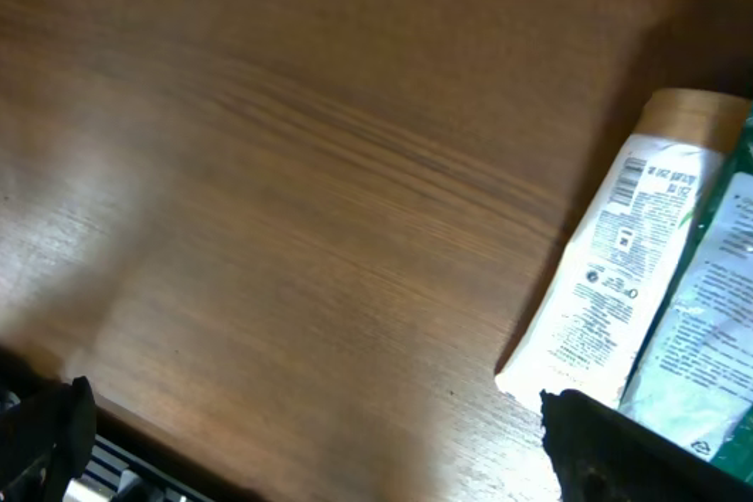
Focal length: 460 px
Operator: How far to the side of the end effector does the teal packet lie?
Robot: right by 19.9 centimeters
Operator: How much reach is still needed along the approach axis to get level with the teal packet?
Robot: roughly 11.2 centimeters
